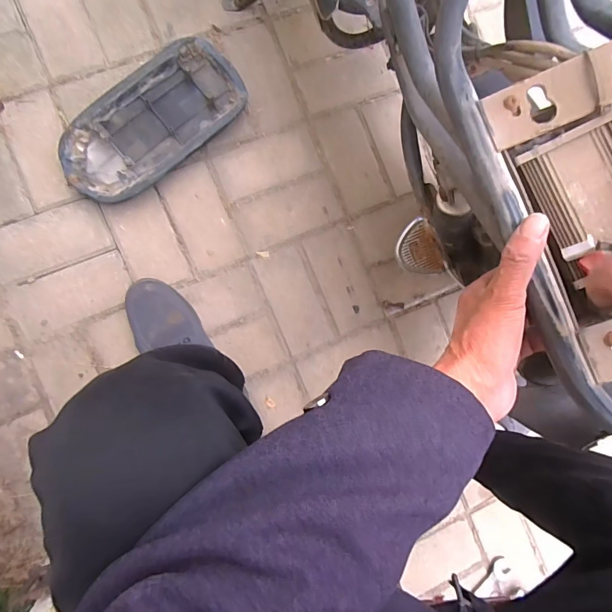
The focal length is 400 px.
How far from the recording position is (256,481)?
216 millimetres

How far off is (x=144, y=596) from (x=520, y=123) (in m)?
0.354

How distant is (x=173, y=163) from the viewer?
68.4cm

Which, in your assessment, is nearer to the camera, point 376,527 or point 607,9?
point 376,527

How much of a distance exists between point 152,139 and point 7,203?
27.2 centimetres

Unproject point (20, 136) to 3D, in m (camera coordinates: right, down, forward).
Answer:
(-0.486, -0.288, 0.682)

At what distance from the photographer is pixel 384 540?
8.51 inches

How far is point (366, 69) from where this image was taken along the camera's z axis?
773mm

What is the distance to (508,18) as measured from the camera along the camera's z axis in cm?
56.4

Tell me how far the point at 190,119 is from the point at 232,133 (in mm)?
75

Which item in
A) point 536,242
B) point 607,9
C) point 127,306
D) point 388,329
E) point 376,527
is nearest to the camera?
point 376,527

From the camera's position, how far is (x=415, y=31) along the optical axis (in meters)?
0.362

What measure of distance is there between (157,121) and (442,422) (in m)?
0.673

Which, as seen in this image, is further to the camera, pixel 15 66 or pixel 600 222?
pixel 15 66

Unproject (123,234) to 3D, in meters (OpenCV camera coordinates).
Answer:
(-0.317, -0.125, 0.697)

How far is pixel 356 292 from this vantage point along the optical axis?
75.4 centimetres

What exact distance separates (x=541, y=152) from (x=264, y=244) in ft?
1.676

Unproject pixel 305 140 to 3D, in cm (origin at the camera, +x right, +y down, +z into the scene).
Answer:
(-0.1, -31.2, 75.5)

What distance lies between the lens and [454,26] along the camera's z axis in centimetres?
28.3

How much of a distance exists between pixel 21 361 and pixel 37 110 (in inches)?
16.80

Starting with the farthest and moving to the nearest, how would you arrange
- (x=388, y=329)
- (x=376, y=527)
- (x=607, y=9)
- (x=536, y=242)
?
(x=388, y=329), (x=607, y=9), (x=536, y=242), (x=376, y=527)

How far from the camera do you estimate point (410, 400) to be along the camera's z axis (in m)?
0.246

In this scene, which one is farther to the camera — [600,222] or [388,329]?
[388,329]
